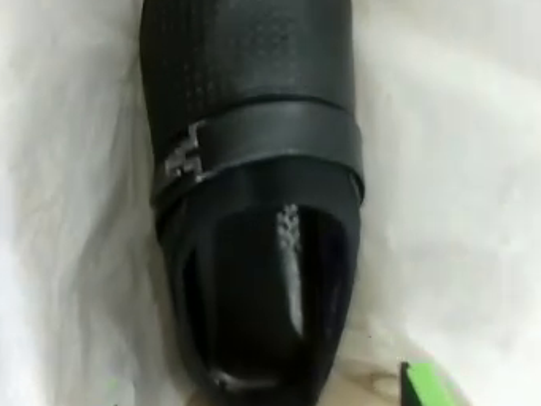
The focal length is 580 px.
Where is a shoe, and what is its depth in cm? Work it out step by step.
Location: (249, 35)
Edge pixels: (151, 142), (358, 127)
Span in the image = √((358 - 151)² + (142 - 127)²) = 208 px
True span ≈ 7.7 cm
Distance from the camera = focal length · true span / span in the image = 580 · 7.7 / 208 = 21.5 cm
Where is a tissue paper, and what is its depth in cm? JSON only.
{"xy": [503, 68], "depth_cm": 26.1}
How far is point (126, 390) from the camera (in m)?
0.231
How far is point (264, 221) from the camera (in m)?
0.204
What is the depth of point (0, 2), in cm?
14.7
